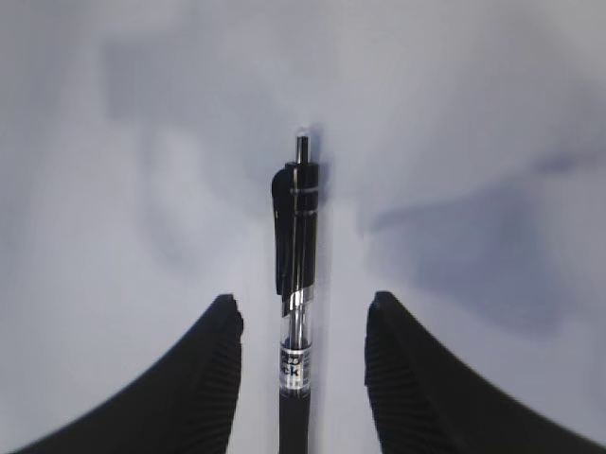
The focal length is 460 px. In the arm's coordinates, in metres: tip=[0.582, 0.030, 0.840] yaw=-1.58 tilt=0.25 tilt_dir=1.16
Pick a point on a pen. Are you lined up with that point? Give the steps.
Pen: pixel (295, 182)
Spot straight below the gripper: (328, 239)
Error right in the image ≈ -0.009 m
Error up in the image ≈ 0.023 m
Image right, in the arm's axes = (cos(yaw), sin(yaw)) = (cos(-1.58), sin(-1.58)) = (-0.009, -1.000)
Image up, in the arm's axes = (-sin(yaw), cos(yaw)) = (1.000, -0.009)
Move = error right × image right + error up × image up = -0.009 × (-0.009, -1.000) + 0.023 × (1.000, -0.009) = (0.023, 0.009) m
Target = tip + move = (0.582, 0.030) + (0.023, 0.009) = (0.605, 0.039) m
Distance to move = √(0.023² + 0.009²) = 0.025 m
Lined up (within 0.02 m)? 0.025 ≥ 0.02, so no
